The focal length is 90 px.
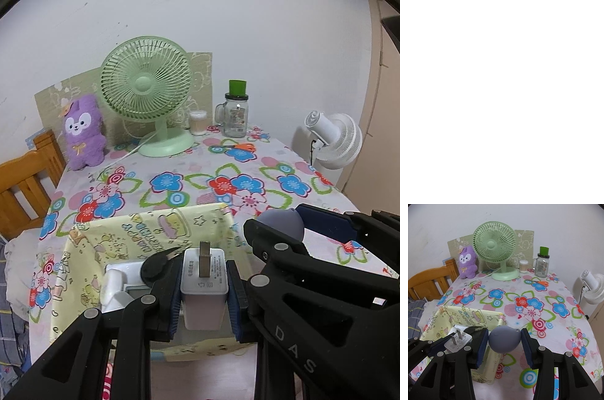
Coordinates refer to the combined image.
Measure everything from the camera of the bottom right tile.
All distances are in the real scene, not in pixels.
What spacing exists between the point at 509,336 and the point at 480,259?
61.9 cm

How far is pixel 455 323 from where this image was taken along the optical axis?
0.278 metres

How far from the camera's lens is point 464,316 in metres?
0.236

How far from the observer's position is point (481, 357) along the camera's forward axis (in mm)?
74

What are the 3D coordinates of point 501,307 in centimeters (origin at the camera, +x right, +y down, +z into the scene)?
(-1.6, 2.0, 35.6)

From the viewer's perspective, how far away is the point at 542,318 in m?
0.306

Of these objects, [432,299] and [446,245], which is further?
[432,299]

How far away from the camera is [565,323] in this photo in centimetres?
28.1

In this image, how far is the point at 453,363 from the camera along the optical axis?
59 mm

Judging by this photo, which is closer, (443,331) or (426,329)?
(426,329)

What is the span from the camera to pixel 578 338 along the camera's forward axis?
0.742 ft

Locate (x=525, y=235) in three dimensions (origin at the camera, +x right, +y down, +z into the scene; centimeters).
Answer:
(12.5, -43.0, 47.5)

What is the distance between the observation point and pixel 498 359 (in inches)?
6.77

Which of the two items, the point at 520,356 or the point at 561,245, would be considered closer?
the point at 520,356

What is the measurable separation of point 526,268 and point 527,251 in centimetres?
12.8

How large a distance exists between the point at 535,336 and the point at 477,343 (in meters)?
0.219

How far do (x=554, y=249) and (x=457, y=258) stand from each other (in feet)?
2.287

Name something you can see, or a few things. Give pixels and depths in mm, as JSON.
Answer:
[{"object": "box", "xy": [469, 315], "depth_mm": 233}, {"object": "charger", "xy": [458, 342], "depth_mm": 107}]
